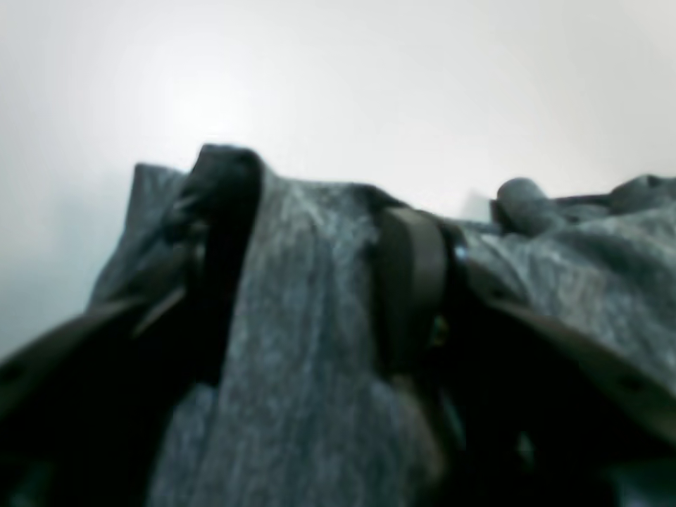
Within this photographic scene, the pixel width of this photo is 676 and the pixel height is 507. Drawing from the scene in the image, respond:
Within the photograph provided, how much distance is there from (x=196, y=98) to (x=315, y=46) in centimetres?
5.1

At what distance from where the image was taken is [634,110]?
21.4 centimetres

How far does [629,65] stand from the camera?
219 millimetres

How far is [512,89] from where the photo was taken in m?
0.180

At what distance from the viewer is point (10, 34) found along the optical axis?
10.8cm

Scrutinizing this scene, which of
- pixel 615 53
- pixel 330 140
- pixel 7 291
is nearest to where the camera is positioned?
pixel 7 291

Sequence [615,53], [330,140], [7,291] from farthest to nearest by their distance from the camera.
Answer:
1. [615,53]
2. [330,140]
3. [7,291]

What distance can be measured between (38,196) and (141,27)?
2.57 inches

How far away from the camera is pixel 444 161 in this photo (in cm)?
15.9

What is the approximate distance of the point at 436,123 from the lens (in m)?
0.161

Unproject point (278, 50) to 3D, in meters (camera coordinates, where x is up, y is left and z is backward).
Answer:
(0.075, 0.022, -0.140)

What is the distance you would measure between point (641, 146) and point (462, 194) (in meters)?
0.126

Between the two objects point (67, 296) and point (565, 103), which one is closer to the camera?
point (67, 296)

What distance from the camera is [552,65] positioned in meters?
0.193

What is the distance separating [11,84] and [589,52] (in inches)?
10.00

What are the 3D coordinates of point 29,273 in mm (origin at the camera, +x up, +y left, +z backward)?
(-6, 85, -100)

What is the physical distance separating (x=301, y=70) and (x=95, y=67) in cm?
6.9

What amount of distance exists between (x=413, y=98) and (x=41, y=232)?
140mm

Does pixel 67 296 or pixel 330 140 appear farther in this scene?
pixel 330 140

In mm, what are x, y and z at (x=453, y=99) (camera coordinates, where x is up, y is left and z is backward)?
(65, -49, -166)

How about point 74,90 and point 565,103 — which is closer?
point 74,90

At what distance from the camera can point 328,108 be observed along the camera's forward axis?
0.471 feet

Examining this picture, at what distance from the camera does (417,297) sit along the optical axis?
0.278ft
